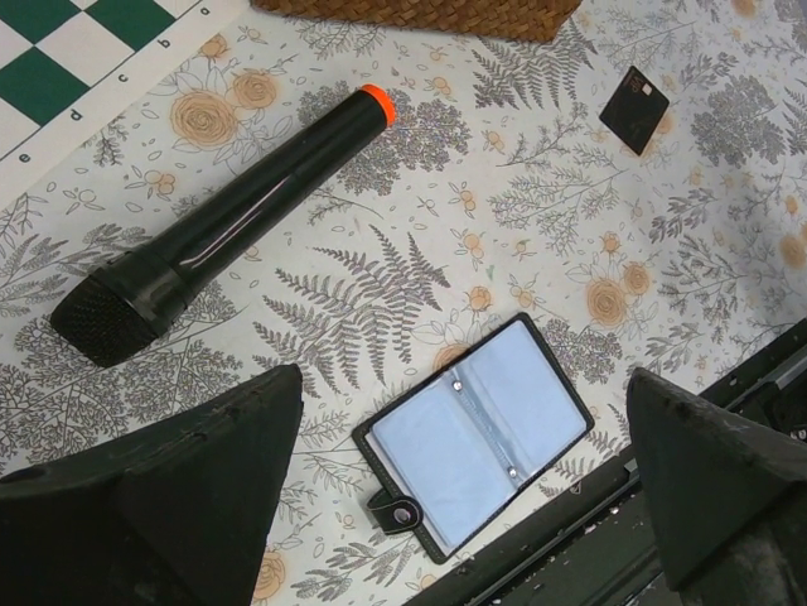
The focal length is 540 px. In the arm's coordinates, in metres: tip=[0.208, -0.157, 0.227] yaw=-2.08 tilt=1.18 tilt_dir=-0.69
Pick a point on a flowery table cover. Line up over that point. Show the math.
Flowery table cover: pixel (667, 253)
Going straight down, the gripper lands at: (324, 421)
Gap right in the image ≈ 0.294 m
Gap up in the image ≈ 0.158 m
Image right, in the arm's axes = (cos(yaw), sin(yaw)) = (cos(-2.08), sin(-2.08)) = (-0.487, -0.873)
Image up, in the arm's axes = (-sin(yaw), cos(yaw)) = (0.873, -0.487)
Move = gap right × image right + gap up × image up = 0.294 × (-0.487, -0.873) + 0.158 × (0.873, -0.487) = (-0.005, -0.334) m
Goal = tip + move = (0.208, -0.157) + (-0.005, -0.334) = (0.203, -0.491) m
Length of the move = √((-0.005)² + (-0.334)²) = 0.334 m
Lined up before the move (within 0.02 m)? 0.334 ≥ 0.02, so no
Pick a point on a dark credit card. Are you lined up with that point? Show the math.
Dark credit card: pixel (633, 110)
Going straight down, the gripper lands at: (324, 421)
Gap right in the image ≈ 0.264 m
Gap up in the image ≈ 0.296 m
Image right, in the arm's axes = (cos(yaw), sin(yaw)) = (cos(-2.08), sin(-2.08)) = (-0.487, -0.873)
Image up, in the arm's axes = (-sin(yaw), cos(yaw)) = (0.873, -0.487)
Move = gap right × image right + gap up × image up = 0.264 × (-0.487, -0.873) + 0.296 × (0.873, -0.487) = (0.130, -0.375) m
Goal = tip + move = (0.208, -0.157) + (0.130, -0.375) = (0.338, -0.532) m
Length of the move = √(0.130² + (-0.375)²) = 0.397 m
Lined up (within 0.02 m)? 0.397 ≥ 0.02, so no
